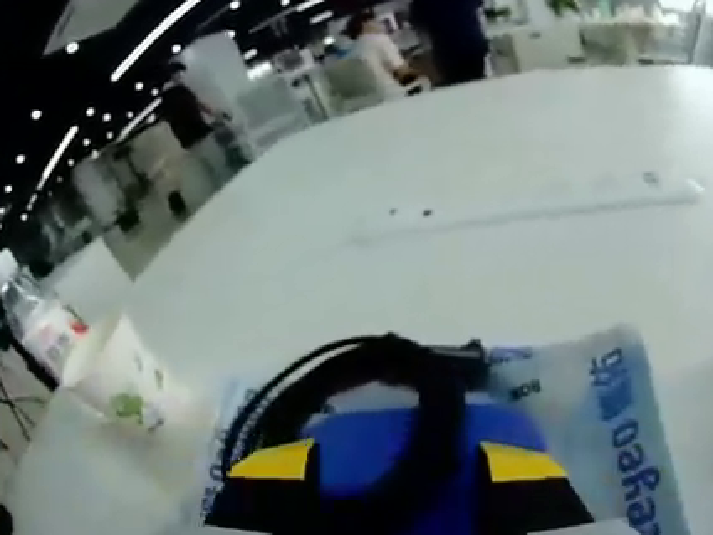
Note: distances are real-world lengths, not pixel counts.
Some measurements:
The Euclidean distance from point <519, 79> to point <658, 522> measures 758 millimeters.
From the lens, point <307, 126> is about 2635 millimeters away.
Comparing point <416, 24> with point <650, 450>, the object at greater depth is point <416, 24>.
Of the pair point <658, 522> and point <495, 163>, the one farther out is point <495, 163>.
